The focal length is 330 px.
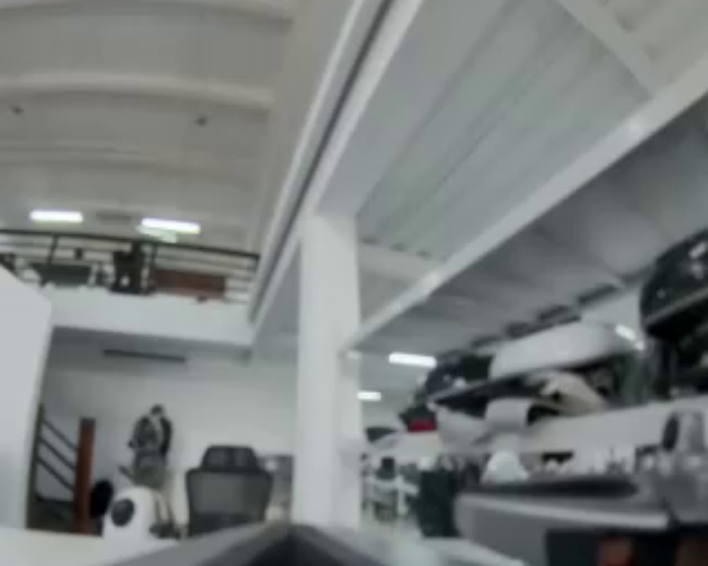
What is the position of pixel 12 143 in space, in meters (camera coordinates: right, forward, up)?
(-5.832, 4.156, 2.944)

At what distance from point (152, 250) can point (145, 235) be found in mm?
2981

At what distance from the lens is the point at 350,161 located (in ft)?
5.154

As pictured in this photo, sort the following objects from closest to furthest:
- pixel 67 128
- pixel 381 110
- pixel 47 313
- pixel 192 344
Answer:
pixel 381 110 < pixel 47 313 < pixel 192 344 < pixel 67 128

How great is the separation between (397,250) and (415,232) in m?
0.227

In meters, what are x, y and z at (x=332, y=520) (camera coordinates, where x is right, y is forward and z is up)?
(-0.055, 1.166, -0.970)

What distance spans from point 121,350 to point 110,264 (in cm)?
117.0

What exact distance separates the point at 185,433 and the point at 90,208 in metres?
5.417

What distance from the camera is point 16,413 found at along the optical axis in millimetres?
1414

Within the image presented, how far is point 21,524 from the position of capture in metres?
1.121

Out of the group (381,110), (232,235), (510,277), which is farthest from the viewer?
(232,235)

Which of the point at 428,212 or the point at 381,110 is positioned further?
the point at 428,212

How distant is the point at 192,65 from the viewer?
171.27 inches

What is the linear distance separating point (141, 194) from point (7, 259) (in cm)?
323.3

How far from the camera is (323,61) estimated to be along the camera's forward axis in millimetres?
4077

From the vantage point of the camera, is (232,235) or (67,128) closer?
(67,128)

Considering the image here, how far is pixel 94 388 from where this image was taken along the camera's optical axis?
11.652 ft

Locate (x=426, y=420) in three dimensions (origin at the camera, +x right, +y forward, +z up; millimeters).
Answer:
(199, 835, -349)

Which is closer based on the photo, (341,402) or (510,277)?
(510,277)

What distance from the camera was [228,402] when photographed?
431.1 centimetres

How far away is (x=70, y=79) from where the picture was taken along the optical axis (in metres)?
3.743

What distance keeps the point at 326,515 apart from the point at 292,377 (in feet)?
12.803

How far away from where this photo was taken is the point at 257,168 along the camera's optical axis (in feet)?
19.982
